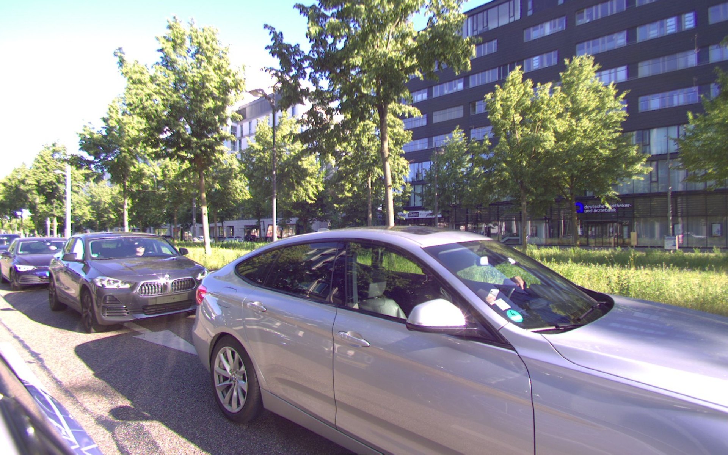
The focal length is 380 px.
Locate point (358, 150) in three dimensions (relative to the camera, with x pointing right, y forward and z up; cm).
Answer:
(1, 2812, 546)

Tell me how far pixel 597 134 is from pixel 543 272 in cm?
2682

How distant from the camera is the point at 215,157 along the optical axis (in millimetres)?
16518

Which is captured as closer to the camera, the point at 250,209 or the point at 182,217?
the point at 250,209

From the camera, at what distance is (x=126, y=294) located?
18.1ft

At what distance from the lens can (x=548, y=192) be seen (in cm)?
2697

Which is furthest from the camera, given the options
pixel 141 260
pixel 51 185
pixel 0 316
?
pixel 51 185

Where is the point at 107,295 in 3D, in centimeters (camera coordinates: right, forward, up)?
(-350, 529, -94)

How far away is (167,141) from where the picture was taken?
16236 mm

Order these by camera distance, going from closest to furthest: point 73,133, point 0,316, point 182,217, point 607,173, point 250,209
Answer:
point 0,316, point 73,133, point 607,173, point 250,209, point 182,217

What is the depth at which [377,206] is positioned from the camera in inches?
1474

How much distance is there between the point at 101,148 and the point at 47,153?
19.3 metres

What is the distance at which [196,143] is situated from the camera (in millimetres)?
16047

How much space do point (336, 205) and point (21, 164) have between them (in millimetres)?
43821

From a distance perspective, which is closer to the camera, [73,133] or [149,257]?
[149,257]

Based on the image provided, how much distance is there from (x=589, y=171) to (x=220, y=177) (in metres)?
32.4

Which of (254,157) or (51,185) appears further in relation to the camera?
(51,185)

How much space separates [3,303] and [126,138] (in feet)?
52.6

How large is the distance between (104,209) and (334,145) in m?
66.9

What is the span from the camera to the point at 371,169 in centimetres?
2401

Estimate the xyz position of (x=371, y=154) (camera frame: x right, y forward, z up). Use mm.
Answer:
(796, 24046, 4435)

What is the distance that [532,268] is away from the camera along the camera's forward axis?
2808 mm

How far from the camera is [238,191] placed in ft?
128
